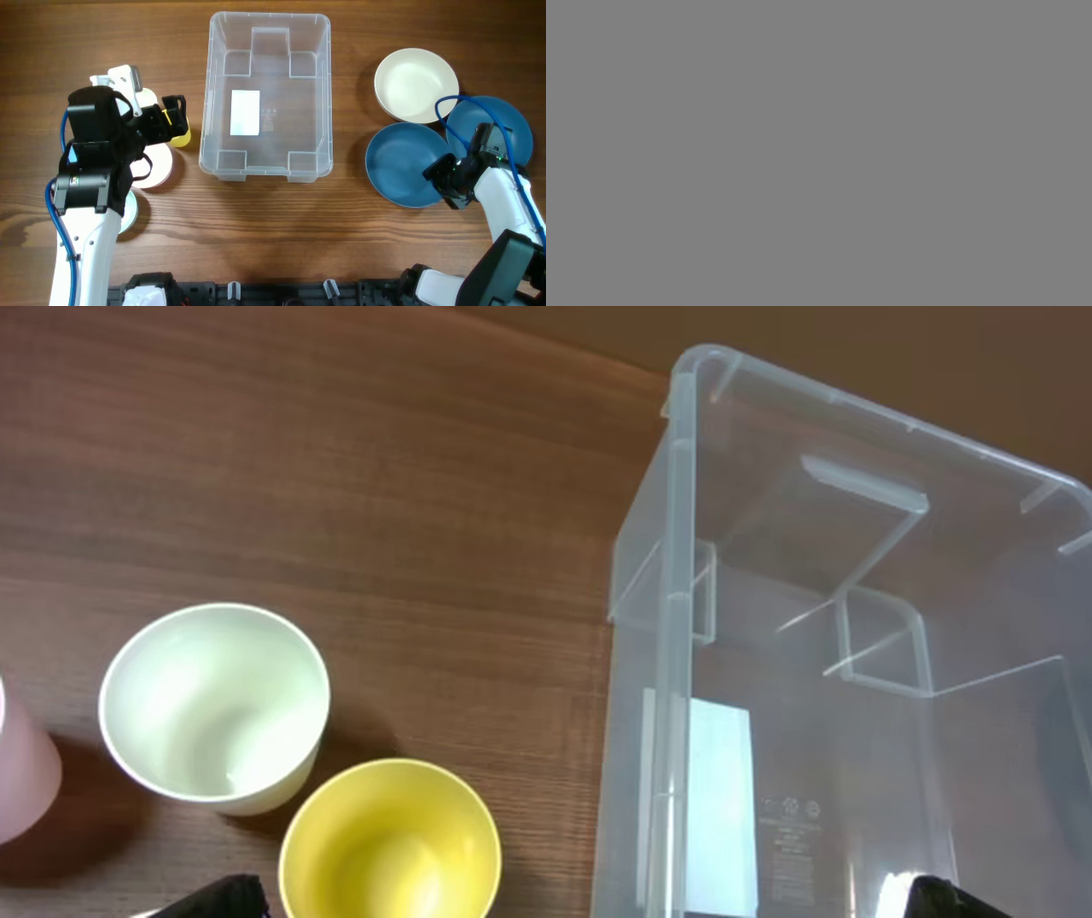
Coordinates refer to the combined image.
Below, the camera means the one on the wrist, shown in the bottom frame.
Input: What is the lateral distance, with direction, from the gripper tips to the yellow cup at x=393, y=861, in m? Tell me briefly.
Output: 0.091 m left or so.
